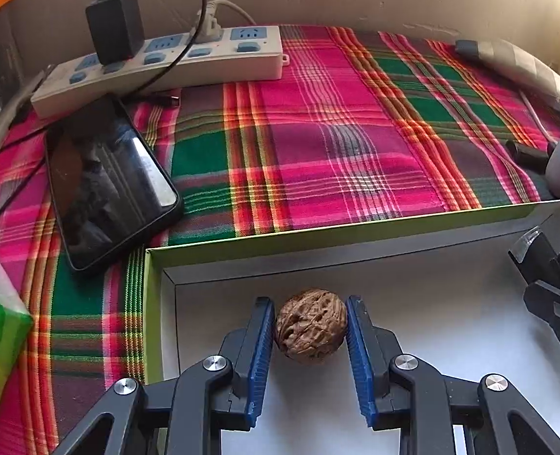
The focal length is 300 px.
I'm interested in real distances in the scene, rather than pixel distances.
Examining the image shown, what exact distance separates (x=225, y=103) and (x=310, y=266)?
0.482ft

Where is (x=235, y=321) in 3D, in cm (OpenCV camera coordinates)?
(-2.0, 4.1, 12.8)

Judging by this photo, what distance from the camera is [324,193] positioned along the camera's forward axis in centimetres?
16.8

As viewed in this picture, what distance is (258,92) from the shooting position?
22.3 cm

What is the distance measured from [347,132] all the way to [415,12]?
0.312 metres

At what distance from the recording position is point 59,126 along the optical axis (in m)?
0.193

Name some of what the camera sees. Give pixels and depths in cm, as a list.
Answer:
- black charger (112, 25): 18.3 cm
- dark phone (108, 184): 16.0 cm
- white power strip (161, 63): 21.1 cm
- brown walnut (311, 325): 10.2 cm

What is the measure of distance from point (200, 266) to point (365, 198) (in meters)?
0.100

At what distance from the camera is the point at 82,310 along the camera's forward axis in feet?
0.423

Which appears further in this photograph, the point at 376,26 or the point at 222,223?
the point at 376,26

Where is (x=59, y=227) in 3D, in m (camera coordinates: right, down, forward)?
(-0.131, 0.000, 0.143)

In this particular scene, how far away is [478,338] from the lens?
122 mm

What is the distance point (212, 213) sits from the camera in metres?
0.160

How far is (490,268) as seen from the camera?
14.2cm

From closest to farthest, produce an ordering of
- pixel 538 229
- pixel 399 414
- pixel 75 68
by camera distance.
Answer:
pixel 399 414 < pixel 538 229 < pixel 75 68

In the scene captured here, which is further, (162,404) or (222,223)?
(222,223)

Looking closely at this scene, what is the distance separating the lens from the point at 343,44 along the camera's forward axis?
0.287 metres

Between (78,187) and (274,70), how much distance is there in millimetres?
175
